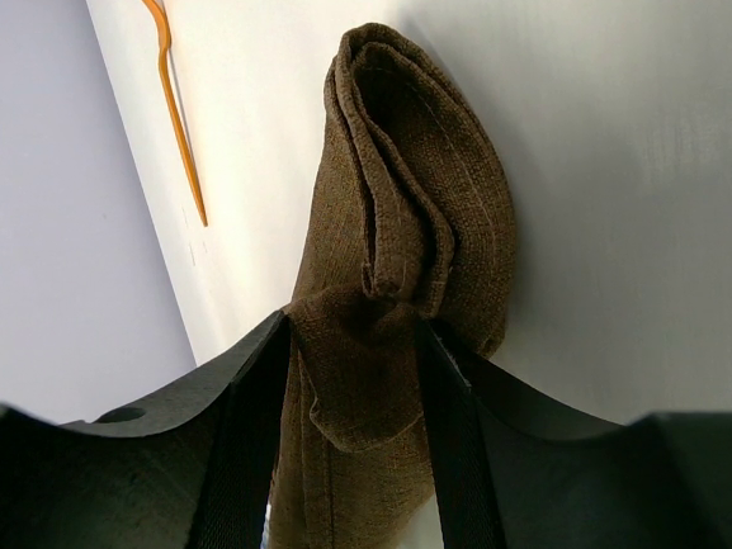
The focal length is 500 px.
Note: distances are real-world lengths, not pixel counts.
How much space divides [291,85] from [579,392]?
0.512 feet

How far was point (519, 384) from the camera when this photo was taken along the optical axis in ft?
0.307

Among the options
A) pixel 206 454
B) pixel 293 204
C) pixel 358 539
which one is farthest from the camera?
pixel 293 204

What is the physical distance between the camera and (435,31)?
0.125 m

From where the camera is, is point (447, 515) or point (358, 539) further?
point (358, 539)

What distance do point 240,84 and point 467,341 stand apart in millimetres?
188

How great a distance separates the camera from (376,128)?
0.116 meters

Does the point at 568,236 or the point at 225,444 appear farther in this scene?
the point at 568,236

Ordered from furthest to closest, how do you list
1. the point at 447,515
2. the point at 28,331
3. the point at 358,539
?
the point at 28,331 > the point at 358,539 > the point at 447,515

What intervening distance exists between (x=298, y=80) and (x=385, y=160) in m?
0.097

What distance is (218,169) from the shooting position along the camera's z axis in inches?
12.62

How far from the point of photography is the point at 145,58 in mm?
411

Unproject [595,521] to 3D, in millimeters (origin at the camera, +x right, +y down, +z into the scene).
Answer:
(21, 23, 46)

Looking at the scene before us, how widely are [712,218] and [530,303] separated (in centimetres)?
4.8

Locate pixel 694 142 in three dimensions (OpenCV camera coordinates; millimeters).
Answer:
(56, -22, 84)

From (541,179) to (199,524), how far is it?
95 mm

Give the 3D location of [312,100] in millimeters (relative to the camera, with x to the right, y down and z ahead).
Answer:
(-21, -67, 189)

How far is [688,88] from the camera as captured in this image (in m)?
0.082

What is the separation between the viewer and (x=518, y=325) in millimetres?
133

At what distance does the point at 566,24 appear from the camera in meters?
0.096

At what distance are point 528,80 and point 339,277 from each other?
0.066m

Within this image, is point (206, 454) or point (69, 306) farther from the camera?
point (69, 306)

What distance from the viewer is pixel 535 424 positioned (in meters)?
0.072
